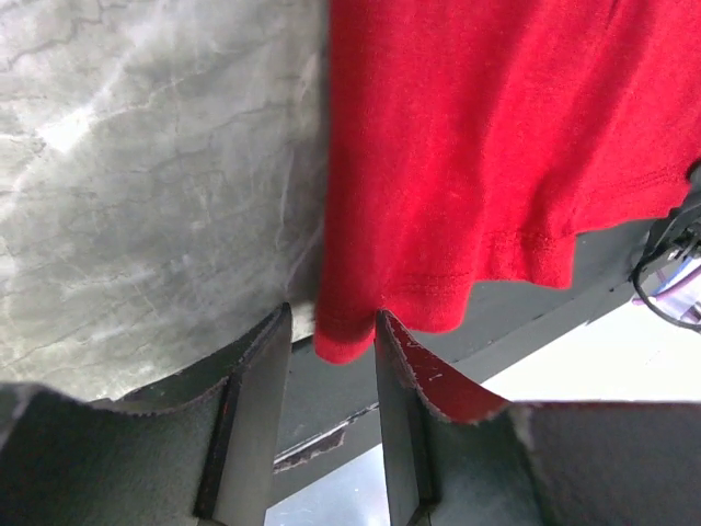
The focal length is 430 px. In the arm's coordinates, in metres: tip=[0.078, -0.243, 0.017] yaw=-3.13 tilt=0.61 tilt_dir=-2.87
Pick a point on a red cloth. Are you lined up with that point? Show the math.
Red cloth: at (502, 128)
Where the gripper would land if lowered vertically: (331, 316)
Gap right in the image ≈ 0.068 m
Gap up in the image ≈ 0.052 m
Image right, in the arm's axes = (cos(yaw), sin(yaw)) = (cos(-3.13), sin(-3.13)) = (-1.000, -0.012)
Image up, in the arm's axes = (-sin(yaw), cos(yaw)) = (0.012, -1.000)
Move = gap right × image right + gap up × image up = 0.068 × (-1.000, -0.012) + 0.052 × (0.012, -1.000) = (-0.067, -0.053) m
Goal = tip + move = (0.078, -0.243) + (-0.067, -0.053) = (0.011, -0.296) m
Length of the move = √((-0.067)² + (-0.053)²) = 0.085 m
Lined up (within 0.02 m)? 0.085 ≥ 0.02, so no
